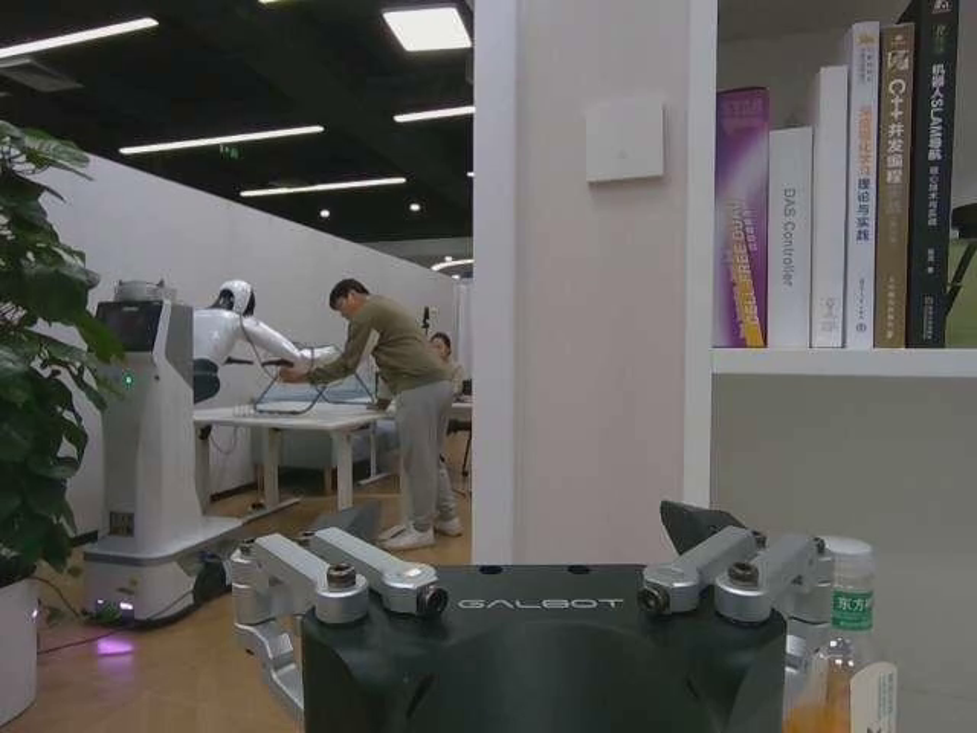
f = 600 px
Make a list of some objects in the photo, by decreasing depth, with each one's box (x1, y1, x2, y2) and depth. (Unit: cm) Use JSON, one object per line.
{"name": "ceiling light", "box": [0, 17, 159, 58], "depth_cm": 481.8}
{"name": "ceiling light", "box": [383, 6, 472, 52], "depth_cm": 456.5}
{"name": "white table", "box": [194, 402, 391, 510], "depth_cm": 309.4}
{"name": "white wall switch", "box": [586, 96, 664, 183], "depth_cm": 66.2}
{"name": "purple book", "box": [713, 89, 769, 347], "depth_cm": 46.3}
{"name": "white book", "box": [768, 127, 814, 348], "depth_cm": 45.5}
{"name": "white book", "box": [811, 66, 849, 348], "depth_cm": 44.0}
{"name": "white book", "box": [843, 21, 881, 350], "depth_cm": 43.2}
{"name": "brown book", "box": [875, 23, 914, 348], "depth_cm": 42.6}
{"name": "black book", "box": [901, 0, 960, 347], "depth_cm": 42.4}

